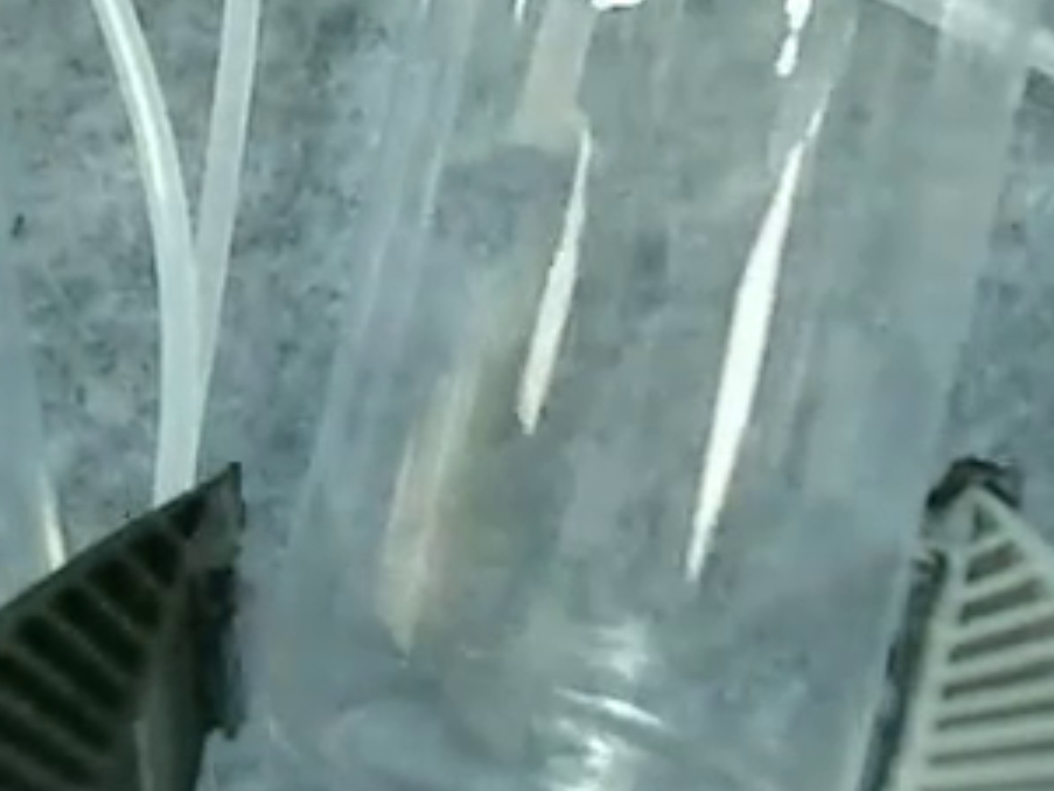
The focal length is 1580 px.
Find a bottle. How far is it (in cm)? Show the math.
Pixel: (583, 610)
Endpoints: (401, 76), (990, 220)
Size in the image = sqrt((990 - 401)^2 + (220 - 76)^2) = 606 px
Physical size: about 5.0 cm
Distance from the camera = focal length * physical size / size in the image = 1580 * 5.0 / 606 = 13.0 cm
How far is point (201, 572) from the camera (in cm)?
12.0
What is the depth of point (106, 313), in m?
0.15
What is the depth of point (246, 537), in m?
0.14
